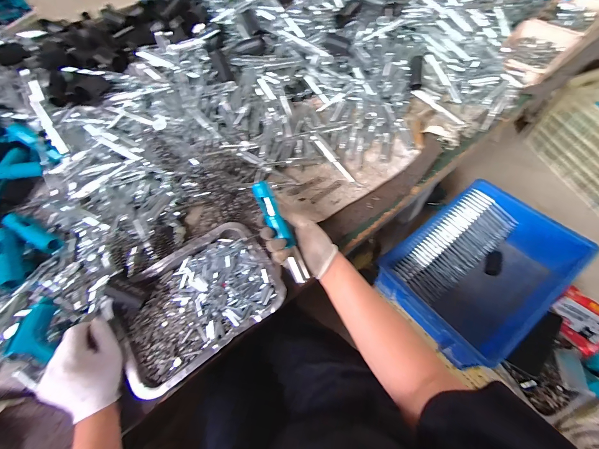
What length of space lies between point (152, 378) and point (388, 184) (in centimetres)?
52.9

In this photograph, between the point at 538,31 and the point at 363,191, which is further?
the point at 538,31

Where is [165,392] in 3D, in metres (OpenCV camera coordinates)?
(-0.191, 0.240, 0.378)

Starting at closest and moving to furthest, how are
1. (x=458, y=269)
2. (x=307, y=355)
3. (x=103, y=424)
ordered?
(x=103, y=424)
(x=307, y=355)
(x=458, y=269)

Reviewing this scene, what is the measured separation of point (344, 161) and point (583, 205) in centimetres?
145.0

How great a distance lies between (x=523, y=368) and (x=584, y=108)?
49.88 inches

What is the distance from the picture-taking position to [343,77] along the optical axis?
64.7cm

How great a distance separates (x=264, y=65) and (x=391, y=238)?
0.691 meters

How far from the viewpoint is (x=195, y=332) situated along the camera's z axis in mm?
423

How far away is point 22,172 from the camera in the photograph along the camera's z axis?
0.592 metres

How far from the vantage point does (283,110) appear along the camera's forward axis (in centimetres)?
63.2

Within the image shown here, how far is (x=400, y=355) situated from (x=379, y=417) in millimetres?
165

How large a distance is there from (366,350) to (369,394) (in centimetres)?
13.0

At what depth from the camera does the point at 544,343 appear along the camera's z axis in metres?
0.640

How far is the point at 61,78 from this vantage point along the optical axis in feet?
1.804

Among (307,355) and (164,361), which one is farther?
(307,355)

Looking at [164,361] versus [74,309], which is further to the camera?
[74,309]

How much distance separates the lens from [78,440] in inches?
13.70

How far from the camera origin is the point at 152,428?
2.734ft

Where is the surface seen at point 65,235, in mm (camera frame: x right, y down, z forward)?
(-464, 21, 525)

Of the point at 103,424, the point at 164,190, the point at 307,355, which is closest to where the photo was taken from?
the point at 103,424

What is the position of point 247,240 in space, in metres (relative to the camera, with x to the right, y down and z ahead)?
(-0.094, 0.029, 0.484)

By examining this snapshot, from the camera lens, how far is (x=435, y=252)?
74.8 centimetres
